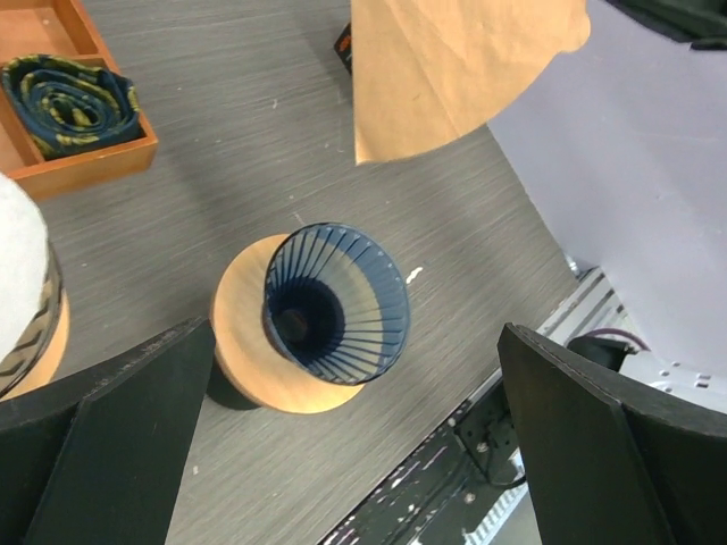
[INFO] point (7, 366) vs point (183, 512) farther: point (183, 512)
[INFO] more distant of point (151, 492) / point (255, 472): point (255, 472)
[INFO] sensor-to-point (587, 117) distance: 69.6 centimetres
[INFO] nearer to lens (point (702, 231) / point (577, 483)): point (577, 483)
